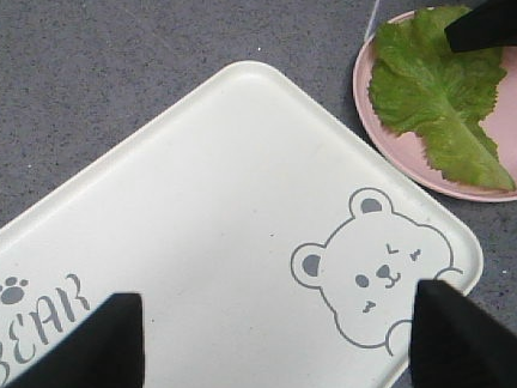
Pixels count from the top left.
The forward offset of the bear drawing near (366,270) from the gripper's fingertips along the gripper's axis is 11.1in.
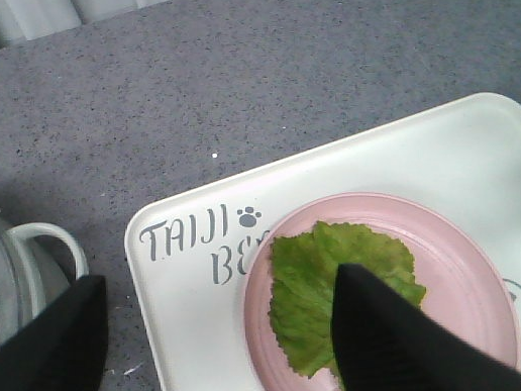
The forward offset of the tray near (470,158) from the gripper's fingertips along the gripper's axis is 12.4in.
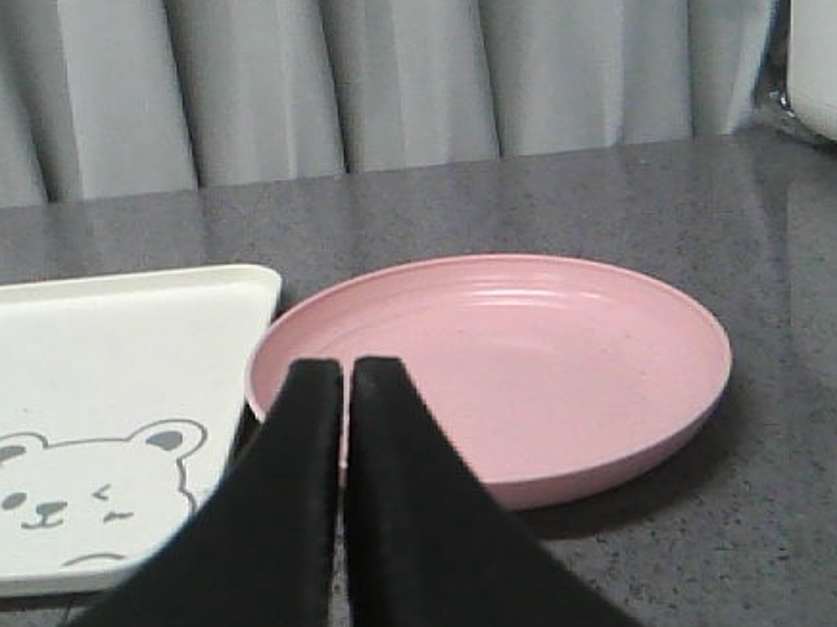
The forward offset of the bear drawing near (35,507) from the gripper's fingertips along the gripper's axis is 7.9in.
